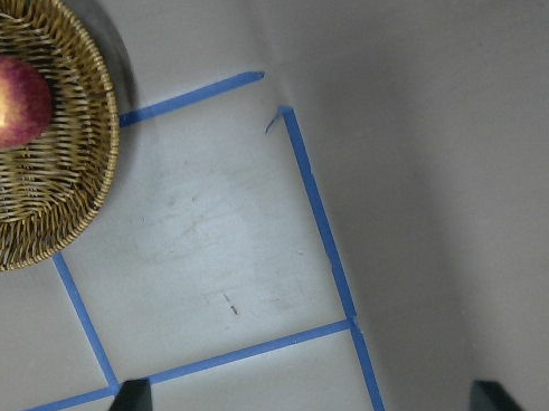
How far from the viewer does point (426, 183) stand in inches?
17.43

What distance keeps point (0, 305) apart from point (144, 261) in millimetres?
144

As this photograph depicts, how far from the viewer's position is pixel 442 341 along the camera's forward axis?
18.69 inches

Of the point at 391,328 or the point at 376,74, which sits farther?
the point at 391,328

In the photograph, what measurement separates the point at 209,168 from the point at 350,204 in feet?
0.409

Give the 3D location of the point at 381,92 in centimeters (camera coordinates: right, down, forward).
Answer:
(8.7, -9.2, 42.6)

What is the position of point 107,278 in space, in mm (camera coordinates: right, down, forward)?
(-151, 66, 463)

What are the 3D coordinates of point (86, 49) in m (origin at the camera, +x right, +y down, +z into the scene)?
(-0.141, -0.117, 0.388)

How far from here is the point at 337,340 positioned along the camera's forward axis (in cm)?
47.5

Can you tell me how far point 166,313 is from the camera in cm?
47.0

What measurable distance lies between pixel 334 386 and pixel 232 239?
17.4 cm

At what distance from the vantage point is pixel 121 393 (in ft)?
0.442

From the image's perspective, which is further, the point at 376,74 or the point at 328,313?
the point at 328,313

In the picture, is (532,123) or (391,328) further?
(391,328)

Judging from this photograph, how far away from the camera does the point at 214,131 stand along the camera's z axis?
0.434 m

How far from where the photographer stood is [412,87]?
42.5cm

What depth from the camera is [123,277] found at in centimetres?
46.2

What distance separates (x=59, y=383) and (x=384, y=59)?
418 millimetres

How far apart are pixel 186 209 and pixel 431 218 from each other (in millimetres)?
212

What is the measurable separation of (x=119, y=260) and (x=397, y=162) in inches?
10.15

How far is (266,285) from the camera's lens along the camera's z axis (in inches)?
18.25
